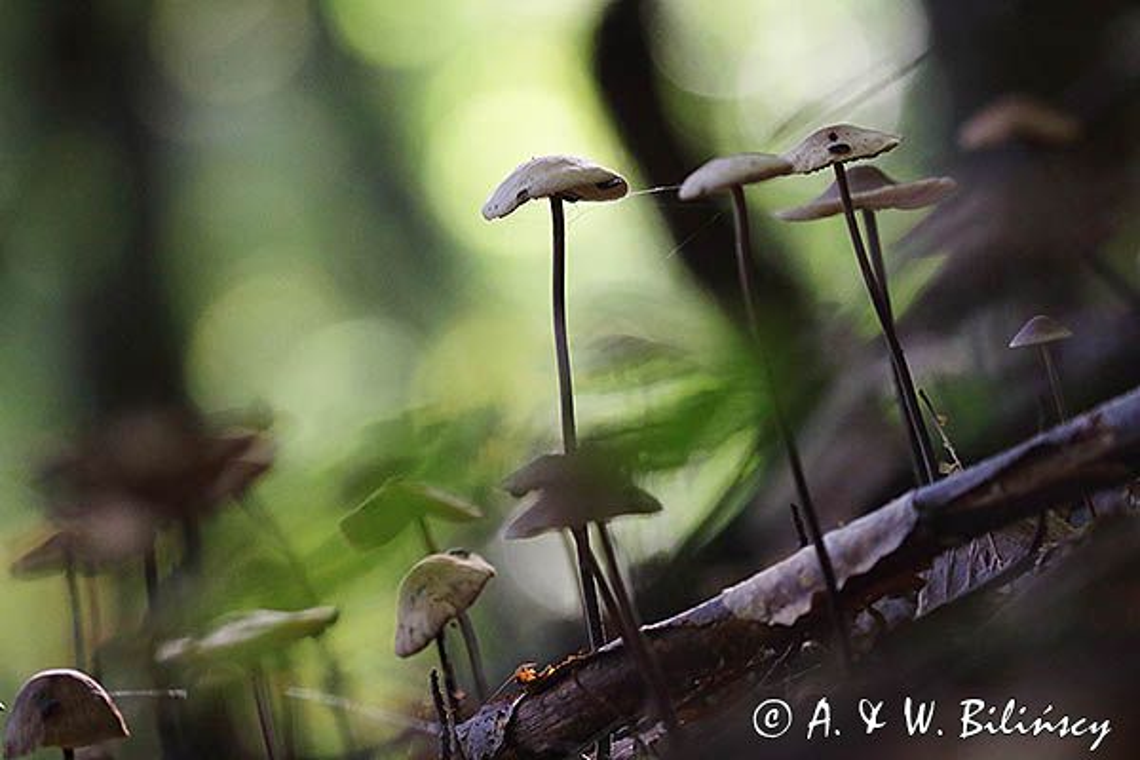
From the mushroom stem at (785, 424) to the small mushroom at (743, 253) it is 2.8 cm.
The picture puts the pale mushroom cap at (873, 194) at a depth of 26.7 cm.
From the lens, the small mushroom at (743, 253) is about 25.4 cm away.
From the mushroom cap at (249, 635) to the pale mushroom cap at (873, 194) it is 11.0 cm.
